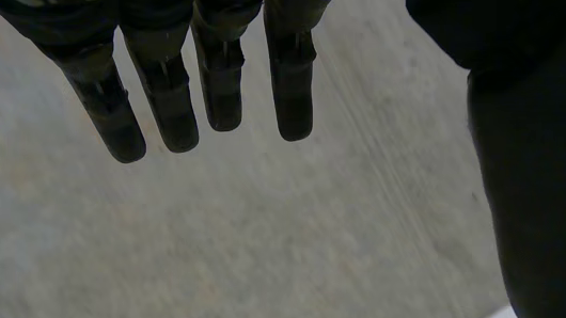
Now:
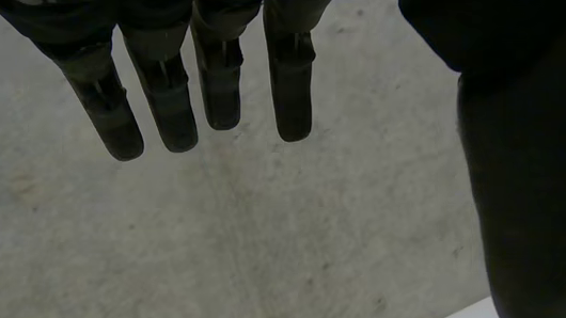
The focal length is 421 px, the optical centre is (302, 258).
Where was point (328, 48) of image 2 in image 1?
out of view
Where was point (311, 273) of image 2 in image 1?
[473, 185]
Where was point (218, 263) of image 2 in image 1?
[367, 185]
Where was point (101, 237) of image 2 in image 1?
[236, 172]
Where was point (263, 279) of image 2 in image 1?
[420, 198]
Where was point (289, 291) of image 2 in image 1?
[453, 209]
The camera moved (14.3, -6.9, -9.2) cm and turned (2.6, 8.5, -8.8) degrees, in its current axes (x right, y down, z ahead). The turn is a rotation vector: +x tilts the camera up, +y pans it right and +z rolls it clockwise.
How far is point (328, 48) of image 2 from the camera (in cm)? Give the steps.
Match in image 1: out of view, so can't triangulate
Depth by eye ~ 75.2 cm
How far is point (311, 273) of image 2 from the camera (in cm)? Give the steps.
Match in image 1: (473, 185)
Lens distortion: small
Corrected for the turn = (473, 185) rotated by (-2.6, -8.5, 8.8) degrees = (410, 228)
Shift in x = 410 - 311 = 99 px
Pixels from centre = 410 - 302 = 108 px
Depth = (focal length * move right - pixels from centre * move ahead) / shift = (421 * 14.3 - 108 * (-9.2)) / 99 = (6020.3 - (-993.6)) / 99 = 7013.9 / 99 = 70.8 cm
